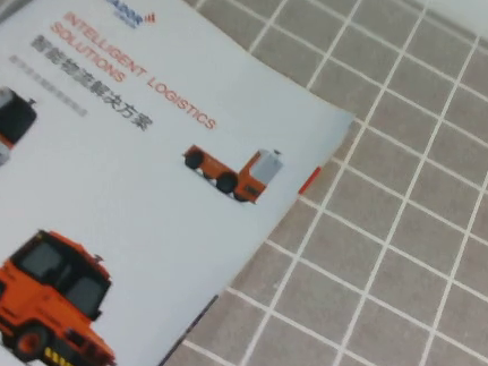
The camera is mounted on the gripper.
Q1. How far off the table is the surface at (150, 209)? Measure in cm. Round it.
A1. 0 cm

